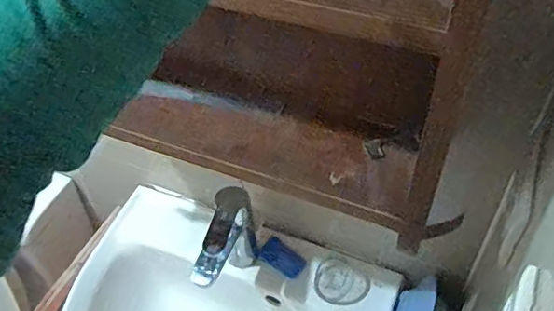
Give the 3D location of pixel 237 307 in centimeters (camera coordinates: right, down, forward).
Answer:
(-6.4, 24.5, 86.1)

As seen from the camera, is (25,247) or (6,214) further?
(25,247)

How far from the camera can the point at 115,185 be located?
40.76 inches

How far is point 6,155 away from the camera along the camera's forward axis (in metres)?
0.29

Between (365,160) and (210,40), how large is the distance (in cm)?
23.7

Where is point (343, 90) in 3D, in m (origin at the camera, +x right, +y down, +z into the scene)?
(0.076, -0.074, 0.613)

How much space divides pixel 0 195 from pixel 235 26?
40.0 centimetres

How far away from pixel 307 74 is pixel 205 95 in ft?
0.40

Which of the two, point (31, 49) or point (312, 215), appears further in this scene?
point (312, 215)

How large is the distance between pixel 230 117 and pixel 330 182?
0.15 metres

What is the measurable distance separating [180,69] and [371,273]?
0.40 meters

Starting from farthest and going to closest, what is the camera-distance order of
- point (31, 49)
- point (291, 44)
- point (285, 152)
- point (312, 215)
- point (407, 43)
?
1. point (312, 215)
2. point (291, 44)
3. point (285, 152)
4. point (407, 43)
5. point (31, 49)

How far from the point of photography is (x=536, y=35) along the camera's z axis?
479 mm

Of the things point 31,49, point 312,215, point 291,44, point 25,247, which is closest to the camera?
point 31,49

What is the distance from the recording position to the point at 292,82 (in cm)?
63.0

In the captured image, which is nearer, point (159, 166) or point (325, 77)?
point (325, 77)

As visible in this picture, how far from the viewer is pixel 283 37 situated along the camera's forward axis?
2.077 ft

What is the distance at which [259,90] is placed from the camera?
0.64 m

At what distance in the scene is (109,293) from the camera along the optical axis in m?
0.82

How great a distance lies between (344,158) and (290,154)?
0.06 m

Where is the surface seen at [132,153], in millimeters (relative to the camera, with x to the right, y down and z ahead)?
(-279, -5, 1038)

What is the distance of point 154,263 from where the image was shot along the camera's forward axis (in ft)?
2.84

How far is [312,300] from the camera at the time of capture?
785 millimetres
